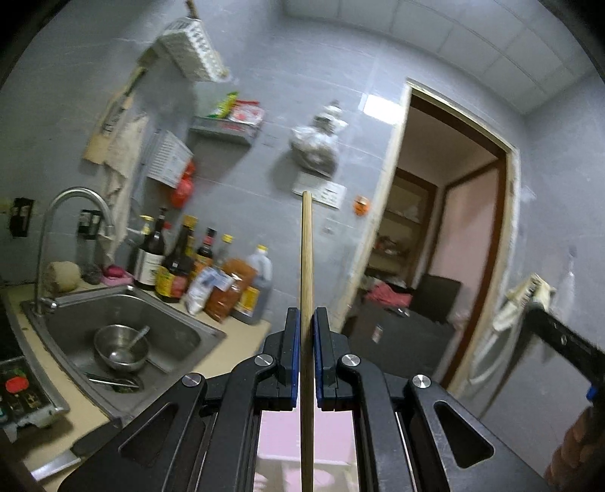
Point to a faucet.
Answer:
(80, 191)

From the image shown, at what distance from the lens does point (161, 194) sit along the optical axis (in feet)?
2.341

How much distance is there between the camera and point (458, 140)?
4.738 feet

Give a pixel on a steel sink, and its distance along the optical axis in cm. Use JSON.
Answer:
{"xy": [125, 322], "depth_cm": 50.5}

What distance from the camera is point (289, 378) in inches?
2.84

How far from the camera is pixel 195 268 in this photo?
2.372ft

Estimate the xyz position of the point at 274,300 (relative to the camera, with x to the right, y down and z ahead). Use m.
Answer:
(-0.103, 0.157, 0.805)

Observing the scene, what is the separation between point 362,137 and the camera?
2.626ft

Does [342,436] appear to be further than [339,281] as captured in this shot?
No

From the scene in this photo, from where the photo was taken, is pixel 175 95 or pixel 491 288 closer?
pixel 175 95

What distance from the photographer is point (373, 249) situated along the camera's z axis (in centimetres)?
208.6

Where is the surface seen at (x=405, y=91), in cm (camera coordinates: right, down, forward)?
(47.0, -76.2, 80.2)

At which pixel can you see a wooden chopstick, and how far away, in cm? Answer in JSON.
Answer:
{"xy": [307, 257], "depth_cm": 14.1}

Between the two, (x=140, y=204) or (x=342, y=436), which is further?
(x=140, y=204)

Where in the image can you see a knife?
[72,458]

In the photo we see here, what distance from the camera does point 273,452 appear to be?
0.241 meters

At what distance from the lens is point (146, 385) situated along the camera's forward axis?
0.404 metres

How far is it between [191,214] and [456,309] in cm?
154.5

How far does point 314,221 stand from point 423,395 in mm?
764

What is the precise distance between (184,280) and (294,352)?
650 millimetres

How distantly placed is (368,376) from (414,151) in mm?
2402
